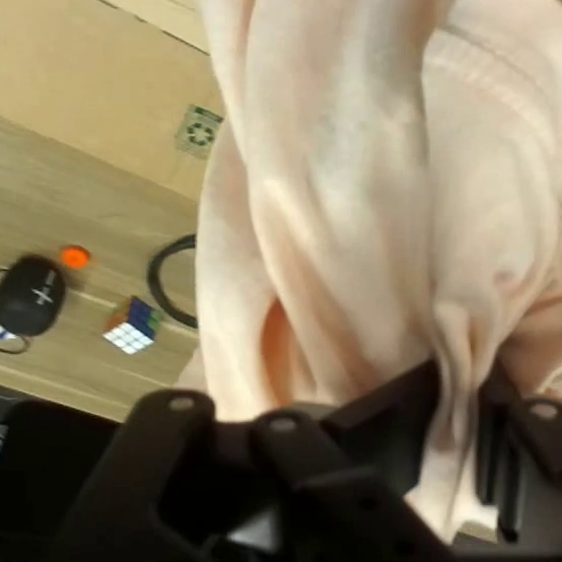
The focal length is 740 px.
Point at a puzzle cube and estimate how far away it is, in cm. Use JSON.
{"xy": [134, 320], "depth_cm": 118.1}
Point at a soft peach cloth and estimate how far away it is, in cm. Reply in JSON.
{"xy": [450, 104], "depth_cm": 14.5}
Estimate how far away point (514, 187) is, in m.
0.144
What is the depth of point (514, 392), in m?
0.140
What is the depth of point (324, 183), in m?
0.150
